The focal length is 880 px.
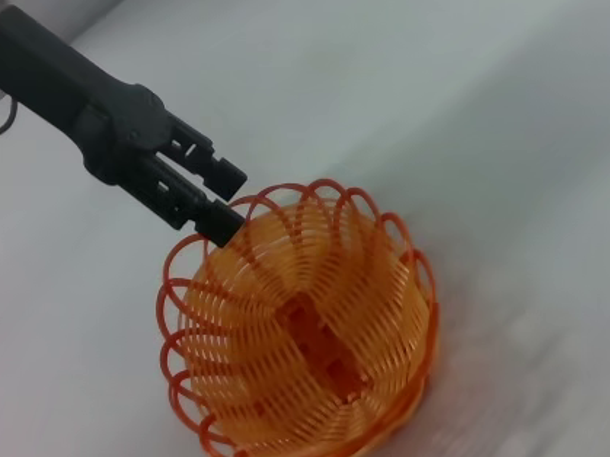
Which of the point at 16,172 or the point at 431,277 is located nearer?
the point at 431,277

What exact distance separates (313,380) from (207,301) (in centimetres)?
8.8

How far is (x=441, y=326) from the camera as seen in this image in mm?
478

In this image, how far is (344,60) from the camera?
66.3 cm

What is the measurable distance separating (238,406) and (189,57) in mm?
395

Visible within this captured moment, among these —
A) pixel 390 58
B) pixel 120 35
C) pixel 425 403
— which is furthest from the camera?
pixel 120 35

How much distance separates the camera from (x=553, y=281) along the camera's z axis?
459 millimetres

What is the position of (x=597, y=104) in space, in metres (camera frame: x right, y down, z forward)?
(0.174, -0.074, 0.515)

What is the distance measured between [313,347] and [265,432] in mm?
50

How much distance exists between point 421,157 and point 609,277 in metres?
0.155

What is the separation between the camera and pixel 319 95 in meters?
0.648

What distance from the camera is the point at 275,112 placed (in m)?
0.660

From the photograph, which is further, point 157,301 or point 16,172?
point 16,172

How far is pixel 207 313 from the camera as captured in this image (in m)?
0.513

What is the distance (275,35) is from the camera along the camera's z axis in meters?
0.738

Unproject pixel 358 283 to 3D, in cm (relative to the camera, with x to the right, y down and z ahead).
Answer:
(3.0, 3.0, 48.4)

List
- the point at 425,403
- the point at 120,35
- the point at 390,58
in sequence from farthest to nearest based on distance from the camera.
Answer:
the point at 120,35
the point at 390,58
the point at 425,403

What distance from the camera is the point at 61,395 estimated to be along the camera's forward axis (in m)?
0.576

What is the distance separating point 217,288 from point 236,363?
48 mm

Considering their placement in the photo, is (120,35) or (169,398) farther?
(120,35)

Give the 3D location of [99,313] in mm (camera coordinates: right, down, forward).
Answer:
(-138, 57, 608)

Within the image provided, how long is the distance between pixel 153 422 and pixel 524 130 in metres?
0.281

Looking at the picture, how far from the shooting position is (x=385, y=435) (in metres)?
0.450
